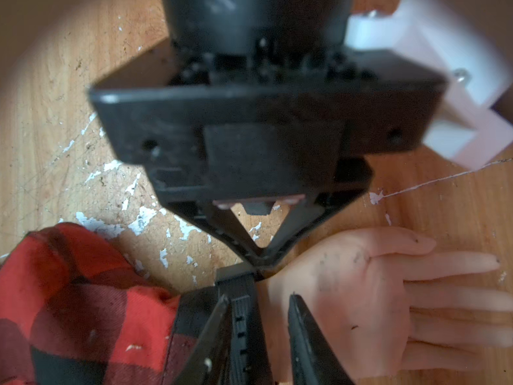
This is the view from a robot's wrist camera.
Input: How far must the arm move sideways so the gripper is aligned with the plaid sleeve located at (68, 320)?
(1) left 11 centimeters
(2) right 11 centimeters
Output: (1)
